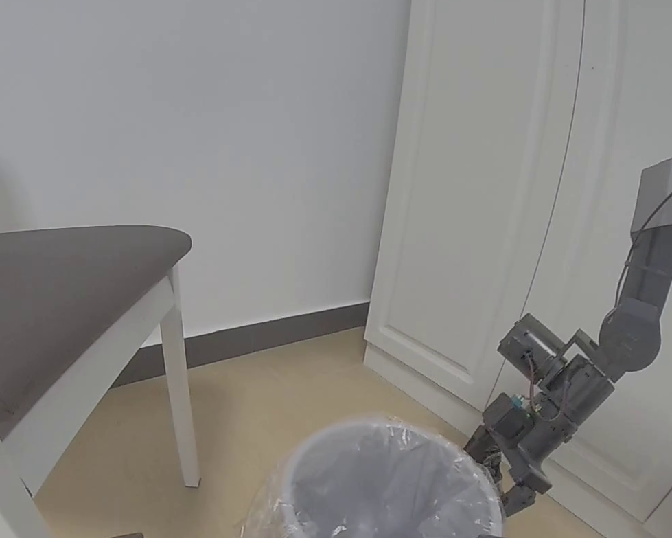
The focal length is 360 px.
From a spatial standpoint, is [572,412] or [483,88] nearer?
[572,412]

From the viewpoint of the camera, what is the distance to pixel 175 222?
78.3 centimetres

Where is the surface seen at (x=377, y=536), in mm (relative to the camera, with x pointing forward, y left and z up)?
(384, -63, -352)

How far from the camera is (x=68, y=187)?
0.611 metres

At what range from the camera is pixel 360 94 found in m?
1.012

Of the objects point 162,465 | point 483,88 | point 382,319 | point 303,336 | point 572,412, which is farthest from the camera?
point 303,336

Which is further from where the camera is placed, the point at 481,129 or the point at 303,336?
the point at 303,336

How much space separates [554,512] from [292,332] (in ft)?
2.785

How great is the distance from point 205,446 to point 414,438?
17.59 inches

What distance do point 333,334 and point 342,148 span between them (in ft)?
1.928

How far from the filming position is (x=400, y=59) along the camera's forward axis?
106.5 centimetres

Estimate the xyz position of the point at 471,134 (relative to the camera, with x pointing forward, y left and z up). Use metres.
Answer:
(0.711, -0.273, 0.281)

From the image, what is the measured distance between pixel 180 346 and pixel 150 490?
296mm

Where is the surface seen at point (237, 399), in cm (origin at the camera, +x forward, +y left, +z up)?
(77.9, 23.6, -30.3)

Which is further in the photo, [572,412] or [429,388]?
[429,388]

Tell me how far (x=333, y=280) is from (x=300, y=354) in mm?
265

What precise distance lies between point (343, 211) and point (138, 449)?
0.841 meters

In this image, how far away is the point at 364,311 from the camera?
126.9 cm

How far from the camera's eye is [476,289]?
72.1 cm

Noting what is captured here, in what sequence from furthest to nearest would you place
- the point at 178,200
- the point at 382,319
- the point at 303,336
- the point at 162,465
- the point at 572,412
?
the point at 303,336 > the point at 382,319 > the point at 178,200 > the point at 162,465 > the point at 572,412

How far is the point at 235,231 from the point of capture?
0.886m

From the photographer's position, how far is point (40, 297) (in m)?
0.183

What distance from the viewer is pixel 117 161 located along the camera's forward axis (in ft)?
2.191
